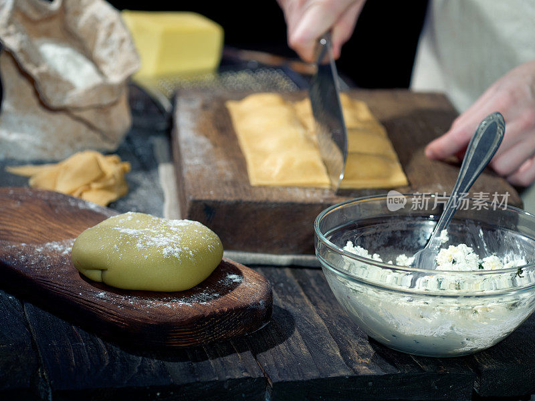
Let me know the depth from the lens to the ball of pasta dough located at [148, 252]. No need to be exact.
825 millimetres
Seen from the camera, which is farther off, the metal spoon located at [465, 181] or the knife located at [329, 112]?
The knife
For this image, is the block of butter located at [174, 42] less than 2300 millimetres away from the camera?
Yes
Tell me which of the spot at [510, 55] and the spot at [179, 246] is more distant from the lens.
The spot at [510, 55]
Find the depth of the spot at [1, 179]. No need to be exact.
1079 millimetres
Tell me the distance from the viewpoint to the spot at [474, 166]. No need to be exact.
884 millimetres
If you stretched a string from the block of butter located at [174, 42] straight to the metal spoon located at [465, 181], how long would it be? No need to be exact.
765 millimetres
